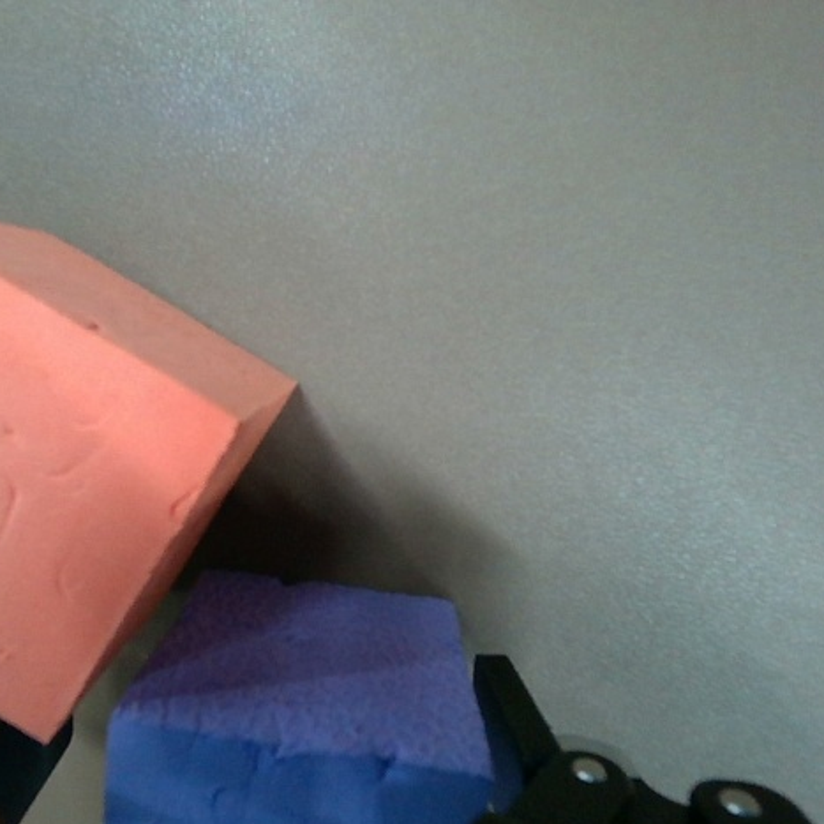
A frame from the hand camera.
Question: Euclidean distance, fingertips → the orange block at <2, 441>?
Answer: The gap is 9.8 cm.

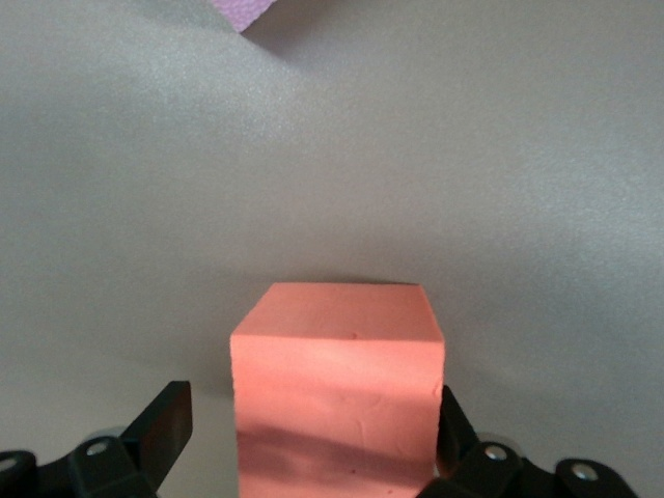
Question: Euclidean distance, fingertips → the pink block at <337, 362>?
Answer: The gap is 5.8 cm.

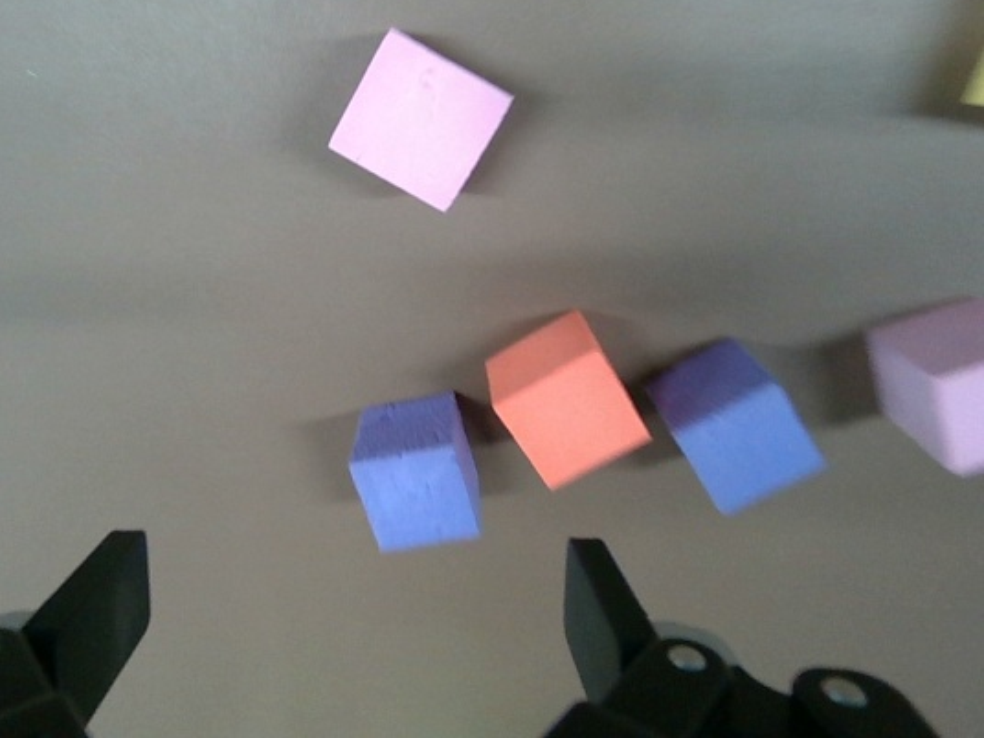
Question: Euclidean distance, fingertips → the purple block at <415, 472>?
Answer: The gap is 22.5 cm.

